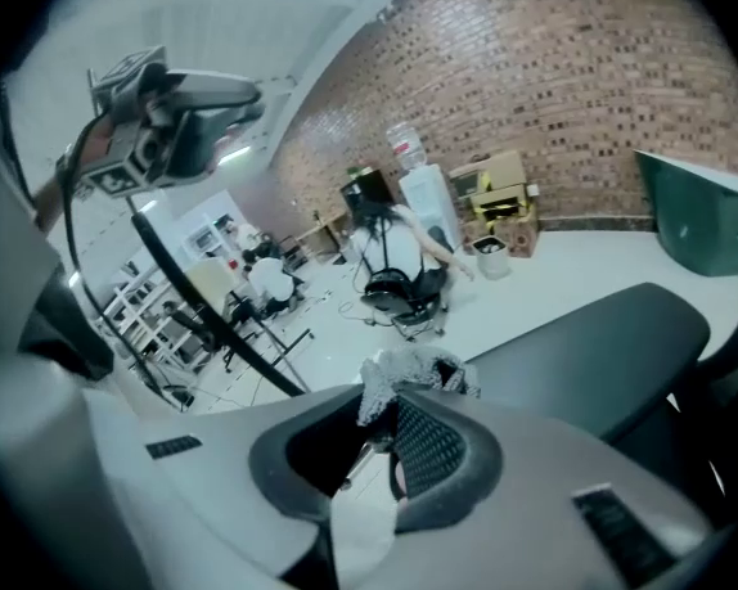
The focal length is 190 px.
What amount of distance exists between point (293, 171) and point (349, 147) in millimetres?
1725

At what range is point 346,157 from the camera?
232.1 centimetres

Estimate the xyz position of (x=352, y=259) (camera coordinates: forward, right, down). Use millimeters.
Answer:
(3091, -262, -581)

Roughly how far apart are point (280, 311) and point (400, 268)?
8.619ft

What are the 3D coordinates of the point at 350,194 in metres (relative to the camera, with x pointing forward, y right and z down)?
(2.173, -0.233, -1.205)

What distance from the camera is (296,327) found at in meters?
2.36

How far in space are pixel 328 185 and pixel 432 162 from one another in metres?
1.91

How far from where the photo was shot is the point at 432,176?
1546 mm

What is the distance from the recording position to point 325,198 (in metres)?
3.25

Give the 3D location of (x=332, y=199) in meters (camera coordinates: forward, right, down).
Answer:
(3.145, -0.648, -1.649)

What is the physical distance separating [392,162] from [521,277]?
1818 mm

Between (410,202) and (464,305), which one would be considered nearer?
(464,305)

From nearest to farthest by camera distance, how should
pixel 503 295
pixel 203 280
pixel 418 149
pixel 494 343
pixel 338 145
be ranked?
pixel 203 280, pixel 494 343, pixel 503 295, pixel 418 149, pixel 338 145

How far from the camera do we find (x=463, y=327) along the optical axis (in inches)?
44.50

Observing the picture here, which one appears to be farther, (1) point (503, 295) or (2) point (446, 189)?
(2) point (446, 189)

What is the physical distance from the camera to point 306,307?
265.7 cm

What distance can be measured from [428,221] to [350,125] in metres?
1.59

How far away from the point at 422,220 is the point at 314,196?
8.253 feet

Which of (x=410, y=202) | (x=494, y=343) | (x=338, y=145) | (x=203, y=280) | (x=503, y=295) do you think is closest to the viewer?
(x=203, y=280)

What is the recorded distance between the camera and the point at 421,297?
1067mm

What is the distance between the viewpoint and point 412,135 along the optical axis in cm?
140.3

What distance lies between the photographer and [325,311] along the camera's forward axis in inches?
90.02

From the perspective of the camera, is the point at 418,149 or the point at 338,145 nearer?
the point at 418,149
